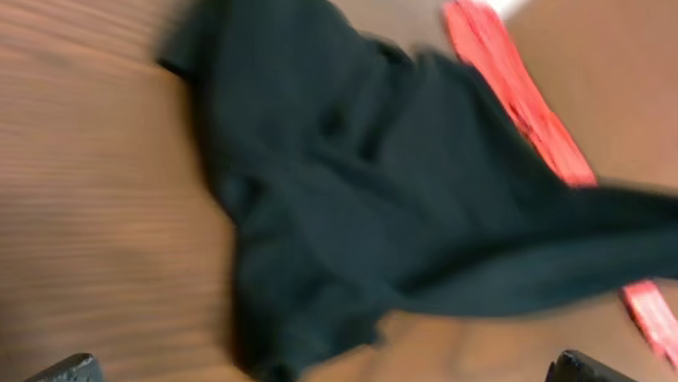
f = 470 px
The surface at (422, 320) is how far from the camera?
[1] 32.6cm
[2] 62.1cm

[1]

Who is nearer to the camera, the surface at (56, 353) or the surface at (531, 306)?
[1] the surface at (56, 353)
[2] the surface at (531, 306)

[1]

What's the distance between the surface at (215, 23) and the surface at (56, 353)?
[1] 2.6cm
[2] 11.2cm
[3] 23.3cm
[4] 5.4cm

[3]

